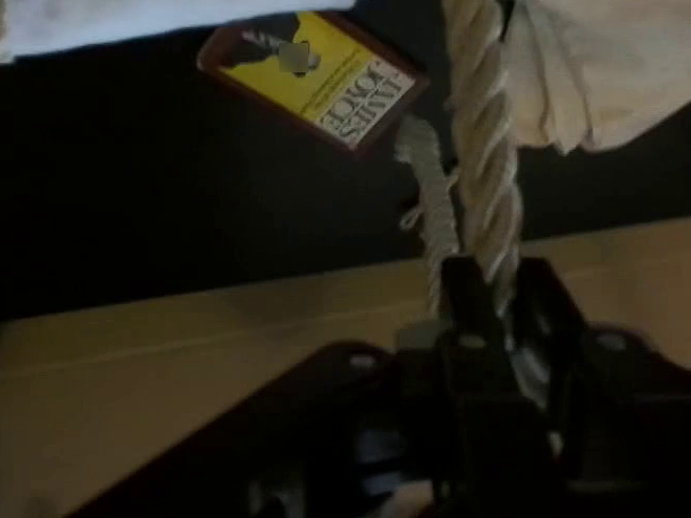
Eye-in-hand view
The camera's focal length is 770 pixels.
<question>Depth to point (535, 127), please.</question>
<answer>About 68.2 cm.</answer>
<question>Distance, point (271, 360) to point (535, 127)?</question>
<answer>About 66.3 cm.</answer>
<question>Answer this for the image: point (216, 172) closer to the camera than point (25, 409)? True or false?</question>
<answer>True.</answer>
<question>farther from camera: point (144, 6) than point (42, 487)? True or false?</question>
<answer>False.</answer>
